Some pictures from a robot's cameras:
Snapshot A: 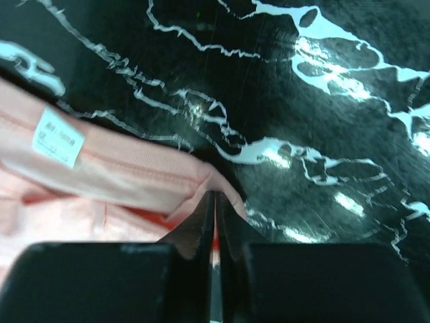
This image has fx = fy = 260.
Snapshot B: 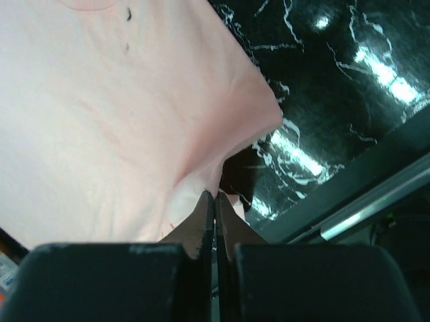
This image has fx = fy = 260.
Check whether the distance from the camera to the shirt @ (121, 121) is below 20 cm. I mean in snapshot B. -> No.
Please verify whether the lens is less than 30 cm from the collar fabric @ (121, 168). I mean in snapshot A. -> Yes.
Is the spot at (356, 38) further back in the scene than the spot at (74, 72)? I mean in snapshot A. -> No.
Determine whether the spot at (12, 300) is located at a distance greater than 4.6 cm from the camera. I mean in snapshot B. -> No.
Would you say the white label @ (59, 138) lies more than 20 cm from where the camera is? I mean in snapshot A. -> No.
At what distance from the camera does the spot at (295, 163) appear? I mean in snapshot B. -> About 24.9 cm.
